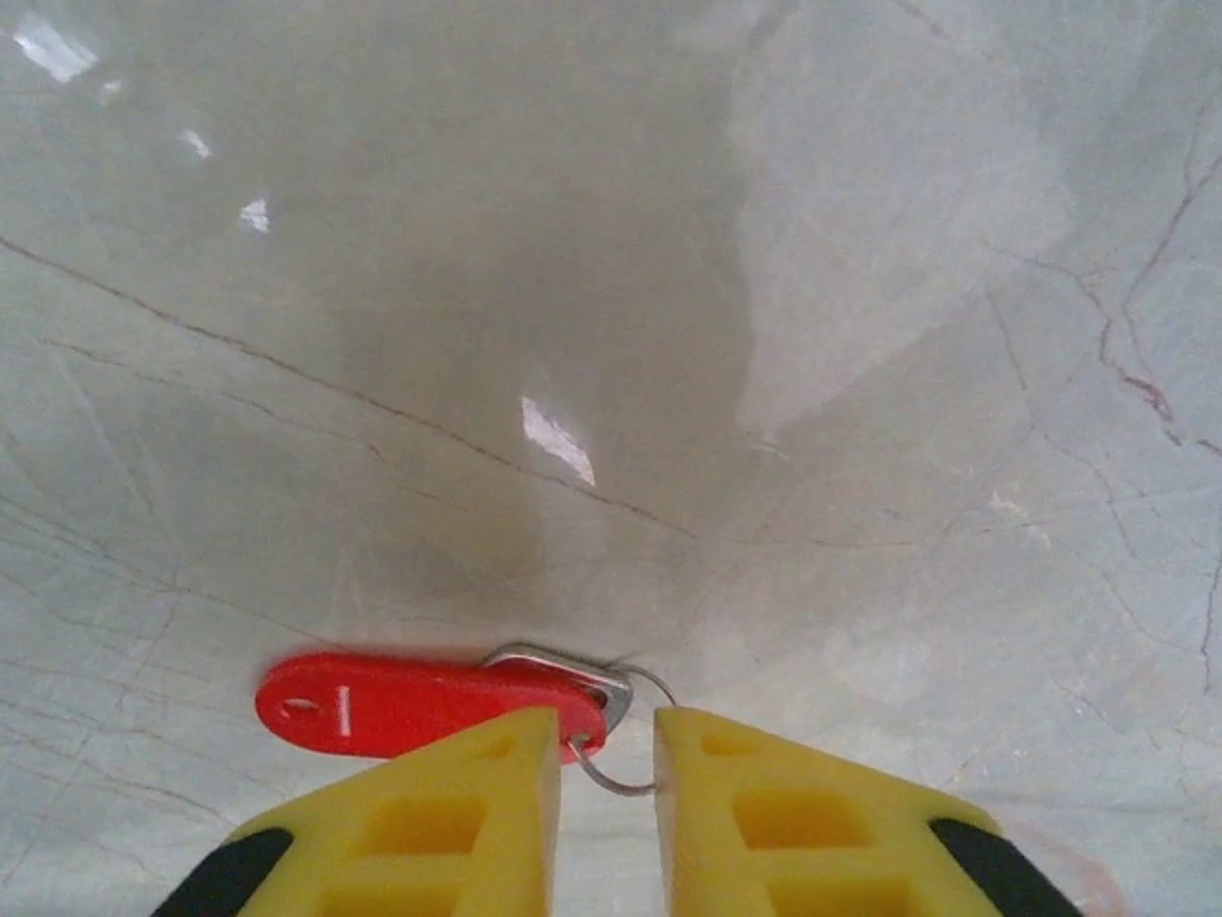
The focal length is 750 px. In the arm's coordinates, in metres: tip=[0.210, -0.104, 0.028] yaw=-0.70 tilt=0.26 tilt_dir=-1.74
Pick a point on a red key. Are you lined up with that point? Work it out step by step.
Red key: pixel (411, 700)
Going straight down, the gripper lands at: (591, 648)
Gap right in the picture: about -0.025 m
Gap up in the picture: about -0.005 m
Picture right, in the arm's axes = (cos(yaw), sin(yaw)) = (cos(-0.70), sin(-0.70)) = (0.765, -0.644)
Picture up, in the arm's axes = (-sin(yaw), cos(yaw)) = (0.644, 0.765)
Move = gap right * picture right + gap up * picture up = -0.025 * (0.765, -0.644) + (-0.005) * (0.644, 0.765) = (-0.022, 0.012) m
Goal = tip + move = (0.210, -0.104) + (-0.022, 0.012) = (0.188, -0.092) m
Length of the move = sqrt((-0.022)^2 + 0.012^2) = 0.025 m
Lined up (within 0.02 m)? 0.025 >= 0.02, so no
